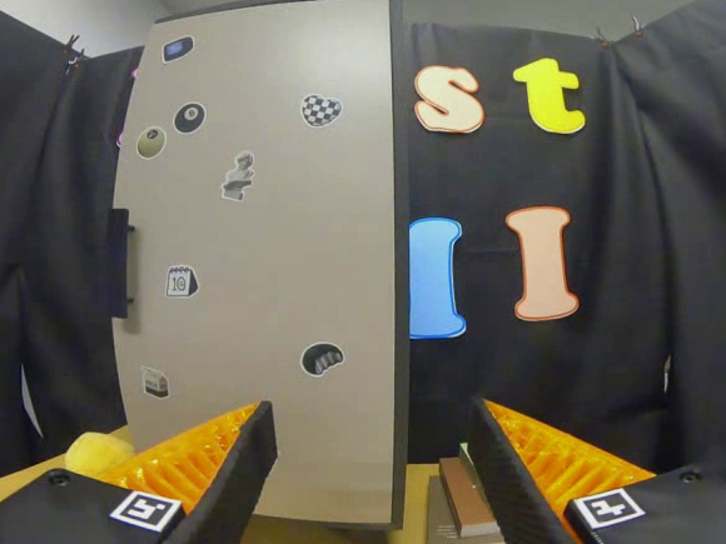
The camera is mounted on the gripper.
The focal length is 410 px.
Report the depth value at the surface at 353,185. 17.7 inches
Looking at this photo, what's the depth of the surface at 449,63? 41.3 inches
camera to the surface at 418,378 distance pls 37.9 inches
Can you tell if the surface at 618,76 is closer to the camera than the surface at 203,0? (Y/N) Y
